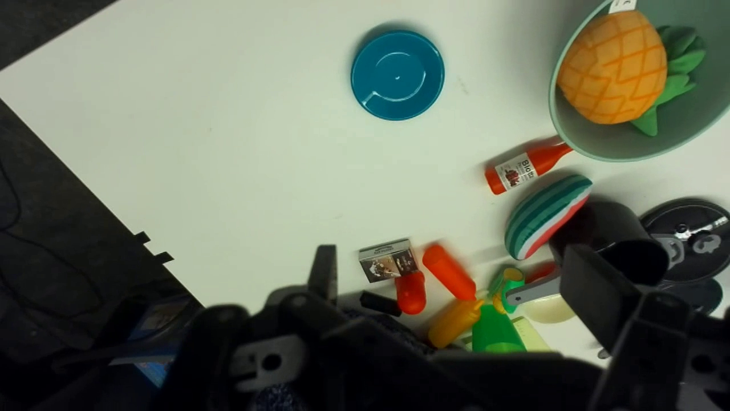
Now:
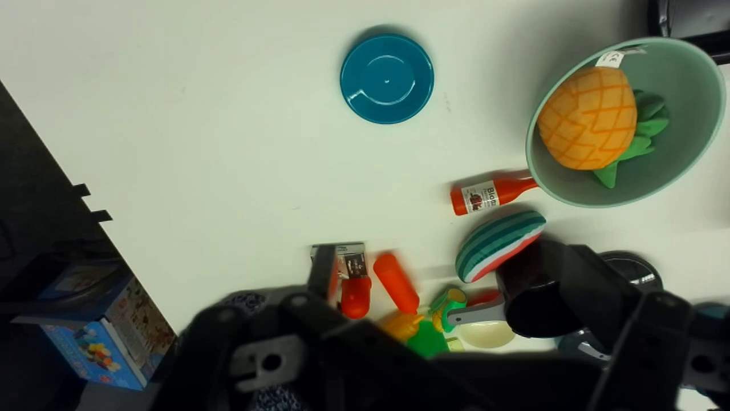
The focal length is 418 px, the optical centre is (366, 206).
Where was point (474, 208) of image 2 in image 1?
[512, 184]
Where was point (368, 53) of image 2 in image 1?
[374, 55]
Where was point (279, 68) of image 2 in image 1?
[292, 88]
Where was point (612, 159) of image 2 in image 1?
[647, 106]
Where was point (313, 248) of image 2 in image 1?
[360, 252]
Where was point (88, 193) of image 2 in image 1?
[148, 239]
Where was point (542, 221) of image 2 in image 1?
[587, 184]
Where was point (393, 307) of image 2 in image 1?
[450, 296]
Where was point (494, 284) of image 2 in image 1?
[549, 257]
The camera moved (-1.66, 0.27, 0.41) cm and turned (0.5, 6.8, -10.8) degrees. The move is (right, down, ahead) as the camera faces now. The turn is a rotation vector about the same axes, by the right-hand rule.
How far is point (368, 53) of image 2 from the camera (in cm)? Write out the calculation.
In image 1: (374, 55)
Lens distortion: small
Corrected for the turn = (374, 55) rotated by (-0.5, -6.8, 10.8) degrees = (352, 58)
Parallax in x = 352 - 368 = -16 px
Pixels from centre = 352 - 366 = -14 px
Depth = (focal length · move right - pixels from centre · move ahead) / parallax = (418 · (-1.66) - (-14) · 0.41) / (-16) = (-693.88 - (-5.74)) / (-16) = -688.14 / (-16) = 43.0 cm
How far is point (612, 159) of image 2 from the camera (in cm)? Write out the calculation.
In image 1: (647, 106)
Lens distortion: small
Corrected for the turn = (647, 106) rotated by (-0.5, -6.8, 10.8) degrees = (592, 163)
Parallax in x = 592 - 612 = -20 px
Pixels from centre = 592 - 366 = 226 px
Depth = (focal length · move right - pixels from centre · move ahead) / parallax = (418 · (-1.66) - 226 · 0.41) / (-20) = (-693.88 - 92.66) / (-20) = -786.54 / (-20) = 39.3 cm
